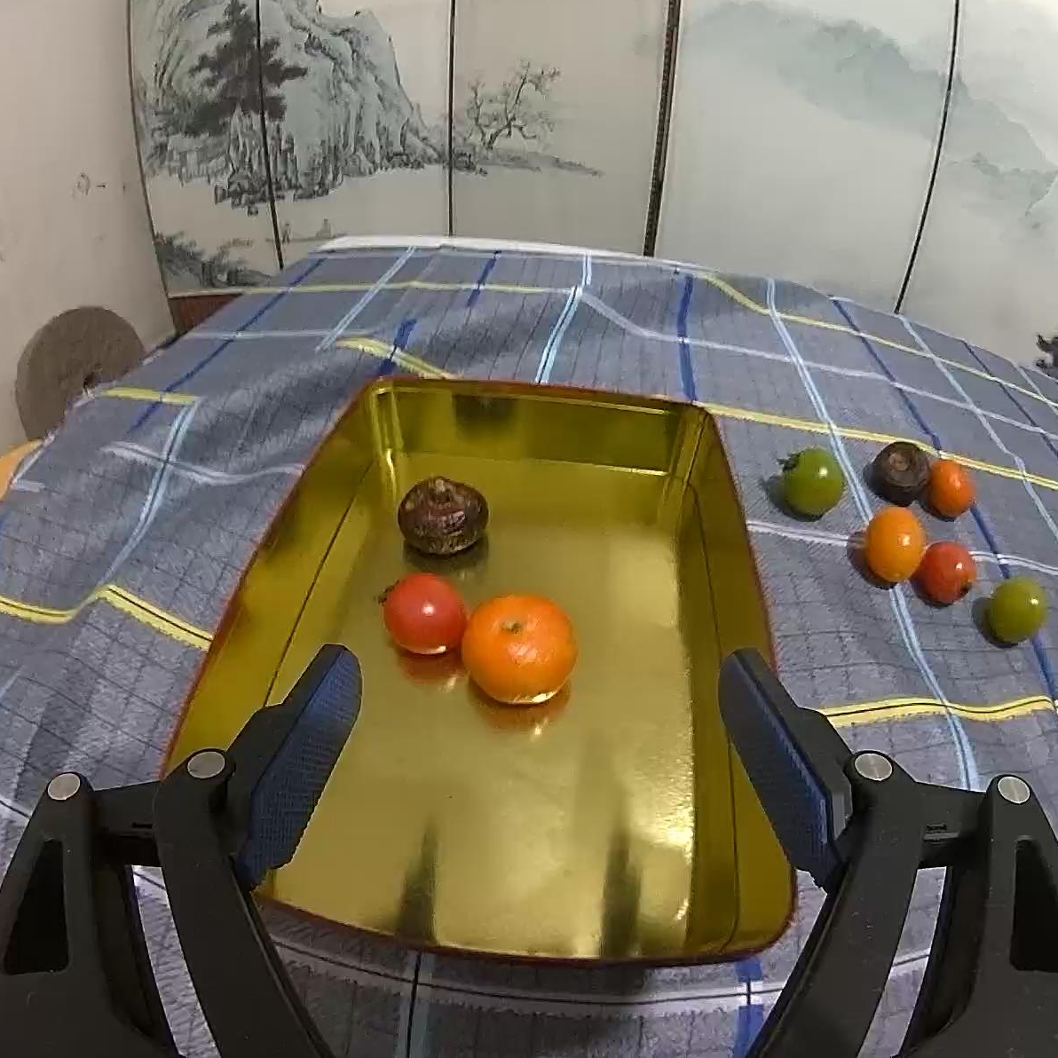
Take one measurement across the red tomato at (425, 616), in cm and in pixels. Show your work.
Actual size ≈ 3.1 cm
Edge pixels: (425, 573), (425, 656)
Apparent size = 656 - 573 = 83 px
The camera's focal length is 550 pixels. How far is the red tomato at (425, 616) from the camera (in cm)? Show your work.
Depth = focal length * actual size / apparent size = 550 * 3.1 / 83 = 20.5 cm
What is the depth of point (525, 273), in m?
0.53
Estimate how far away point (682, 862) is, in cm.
14.9
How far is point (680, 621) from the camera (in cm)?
22.6
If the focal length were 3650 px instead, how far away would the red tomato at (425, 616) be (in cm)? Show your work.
Depth = focal length * actual size / apparent size = 3650 * 3.1 / 83 = 136.3 cm
